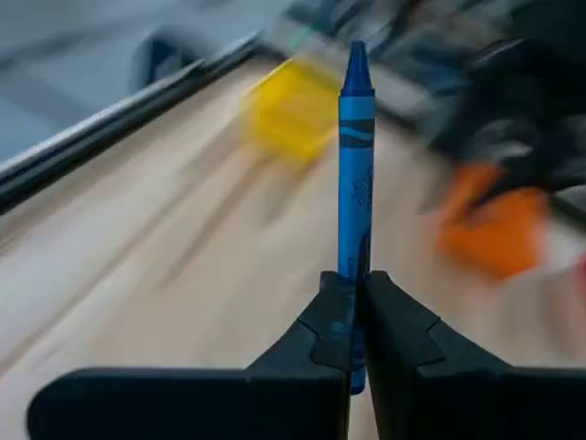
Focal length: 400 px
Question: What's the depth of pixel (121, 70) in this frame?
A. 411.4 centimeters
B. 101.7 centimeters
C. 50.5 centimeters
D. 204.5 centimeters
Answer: D.

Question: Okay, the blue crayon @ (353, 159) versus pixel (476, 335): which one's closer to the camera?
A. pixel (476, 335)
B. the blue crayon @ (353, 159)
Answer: B.

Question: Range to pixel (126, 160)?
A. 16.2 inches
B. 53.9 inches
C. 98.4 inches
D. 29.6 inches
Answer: A.

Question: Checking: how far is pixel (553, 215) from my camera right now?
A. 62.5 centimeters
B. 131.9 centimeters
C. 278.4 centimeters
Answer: A.

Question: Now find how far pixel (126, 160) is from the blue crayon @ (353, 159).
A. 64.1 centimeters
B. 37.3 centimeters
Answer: B.

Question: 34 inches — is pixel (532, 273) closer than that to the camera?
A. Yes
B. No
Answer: A.

